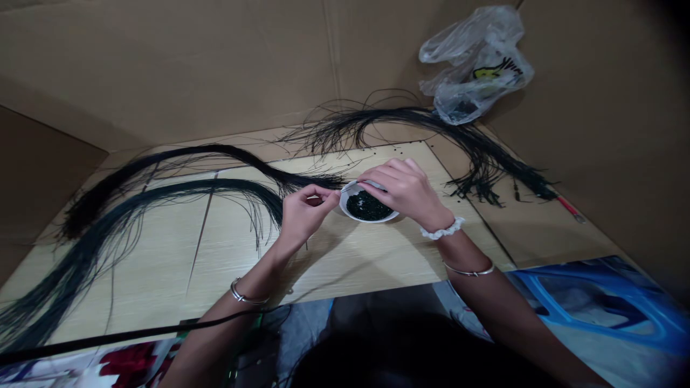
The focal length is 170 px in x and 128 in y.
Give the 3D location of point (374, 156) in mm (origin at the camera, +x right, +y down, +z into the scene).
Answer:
(79, -128, 422)

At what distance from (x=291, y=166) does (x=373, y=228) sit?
0.28m

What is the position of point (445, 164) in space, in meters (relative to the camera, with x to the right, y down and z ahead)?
(0.238, -0.096, 0.393)

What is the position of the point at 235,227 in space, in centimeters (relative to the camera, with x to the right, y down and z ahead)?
(-22.2, 8.8, 34.6)

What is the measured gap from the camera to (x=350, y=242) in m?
0.31

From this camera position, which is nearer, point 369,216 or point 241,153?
point 369,216

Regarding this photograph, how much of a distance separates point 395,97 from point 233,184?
532 millimetres

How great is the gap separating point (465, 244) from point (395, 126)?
42.3 cm

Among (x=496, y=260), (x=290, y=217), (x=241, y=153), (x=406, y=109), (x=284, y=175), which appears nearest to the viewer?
(x=290, y=217)

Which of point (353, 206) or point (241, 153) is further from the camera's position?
point (241, 153)

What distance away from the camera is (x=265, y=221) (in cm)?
34.5

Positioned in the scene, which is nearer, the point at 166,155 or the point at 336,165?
the point at 336,165

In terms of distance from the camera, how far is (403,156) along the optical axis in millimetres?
421

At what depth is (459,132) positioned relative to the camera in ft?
1.45

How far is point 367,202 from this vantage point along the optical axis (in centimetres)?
34.7

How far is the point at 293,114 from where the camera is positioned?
478mm

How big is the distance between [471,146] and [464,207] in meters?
0.22

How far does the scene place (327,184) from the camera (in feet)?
1.24

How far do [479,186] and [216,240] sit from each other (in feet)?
1.80

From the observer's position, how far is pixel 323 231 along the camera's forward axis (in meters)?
0.33

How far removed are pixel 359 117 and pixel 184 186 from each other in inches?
20.84

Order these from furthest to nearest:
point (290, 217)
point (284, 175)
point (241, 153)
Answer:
point (241, 153), point (284, 175), point (290, 217)

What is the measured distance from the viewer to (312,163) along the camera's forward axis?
421 millimetres
